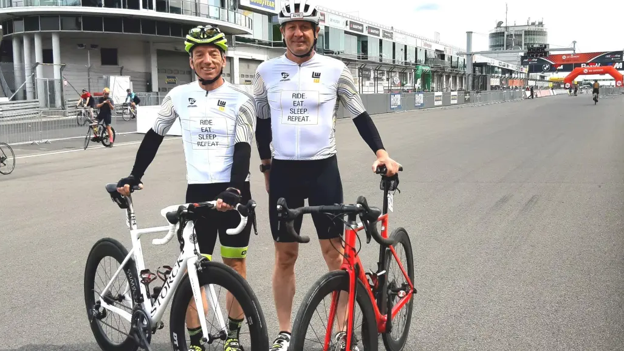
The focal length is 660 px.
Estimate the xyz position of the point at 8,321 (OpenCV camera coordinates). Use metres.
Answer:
(-2.05, 0.98, 4.49)

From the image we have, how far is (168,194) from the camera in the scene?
9.81 meters

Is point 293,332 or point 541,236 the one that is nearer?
point 293,332

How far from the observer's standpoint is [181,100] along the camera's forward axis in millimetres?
3767

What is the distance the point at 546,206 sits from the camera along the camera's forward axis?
8.37 metres

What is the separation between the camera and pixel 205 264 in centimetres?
315

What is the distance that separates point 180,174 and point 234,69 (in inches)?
1540

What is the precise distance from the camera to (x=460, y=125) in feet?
86.9

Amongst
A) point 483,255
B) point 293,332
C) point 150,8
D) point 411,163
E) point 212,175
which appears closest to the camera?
point 293,332

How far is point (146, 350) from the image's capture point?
3.56m

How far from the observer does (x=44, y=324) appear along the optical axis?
4414 mm

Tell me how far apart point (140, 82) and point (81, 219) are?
40.8 m

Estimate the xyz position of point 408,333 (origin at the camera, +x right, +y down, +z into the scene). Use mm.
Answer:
(580, 951, 4004)

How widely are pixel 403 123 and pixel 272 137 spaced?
25.2 m

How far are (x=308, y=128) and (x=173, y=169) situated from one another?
386 inches

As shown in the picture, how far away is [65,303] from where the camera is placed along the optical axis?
4.84 metres

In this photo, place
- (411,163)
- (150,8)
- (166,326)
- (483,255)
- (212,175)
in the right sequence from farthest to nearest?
(150,8) > (411,163) > (483,255) > (166,326) > (212,175)

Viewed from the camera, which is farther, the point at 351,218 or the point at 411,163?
the point at 411,163

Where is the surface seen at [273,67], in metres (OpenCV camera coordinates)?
(-0.22, -0.62, 3.77)

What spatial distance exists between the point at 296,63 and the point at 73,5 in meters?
40.4

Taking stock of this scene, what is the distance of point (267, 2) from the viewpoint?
54653 mm

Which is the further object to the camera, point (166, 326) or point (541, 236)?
point (541, 236)

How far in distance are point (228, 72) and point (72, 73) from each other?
16318 mm
